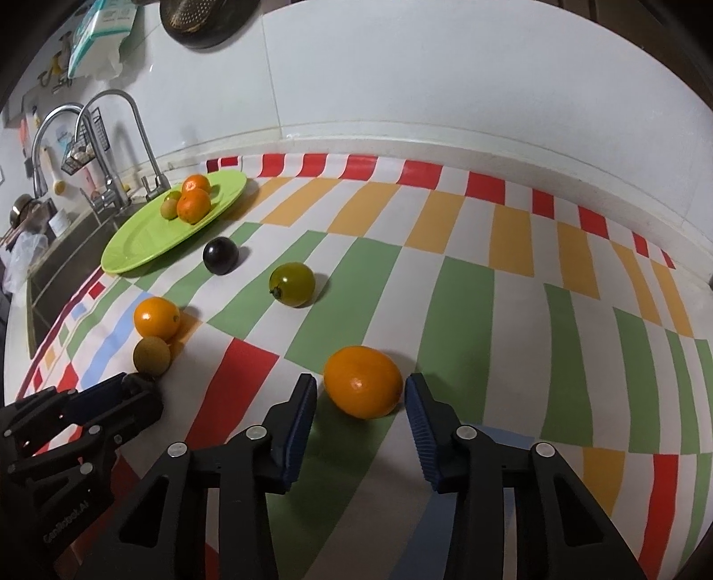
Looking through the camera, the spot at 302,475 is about 10.3 cm away.
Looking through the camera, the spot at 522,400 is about 11.6 cm away.
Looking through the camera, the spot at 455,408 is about 11.9 cm away.
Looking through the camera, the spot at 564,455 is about 9.2 cm away.
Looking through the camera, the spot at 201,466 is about 6.1 cm away.
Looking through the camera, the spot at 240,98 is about 29.0 cm away.
